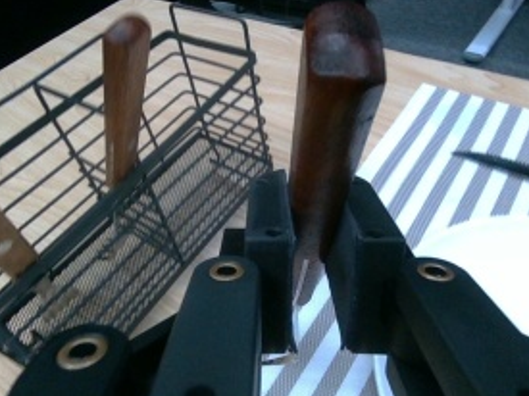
When the wooden-handled knife at (125, 39) and the striped placemat at (439, 191) are compared by distance to the camera, the closer is the wooden-handled knife.
The wooden-handled knife at (125, 39) lies at a distance from the striped placemat at (439, 191) of about 27 centimetres.
